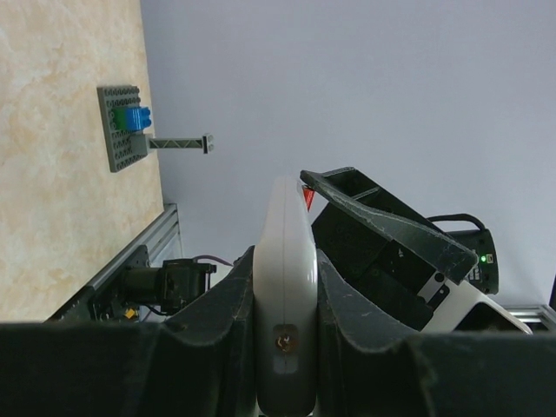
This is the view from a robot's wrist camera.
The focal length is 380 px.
What's the distance to pixel (413, 175) from the camera position? Round it. Use a full sentence.
The z-distance from the camera to pixel (413, 175) is 34 inches.

What's the distance to pixel (548, 156) from the camera position? Round it. Use a full sentence.
The z-distance from the camera to pixel (548, 156) is 32 inches.

What's the distance to pixel (253, 368) from the camera position? Round it. Use a full sentence.
The z-distance from the camera to pixel (253, 368) is 4 inches.

What's the distance to pixel (380, 102) from the camera position? Round it. Use a full sentence.
The z-distance from the camera to pixel (380, 102) is 32 inches.

What's the distance to pixel (158, 238) from the camera position? Round it. Use a full sentence.
The z-distance from the camera to pixel (158, 238) is 31 inches.

What's the distance to pixel (241, 351) from the camera position? Round it. Use a full sentence.
The z-distance from the camera to pixel (241, 351) is 3 inches.

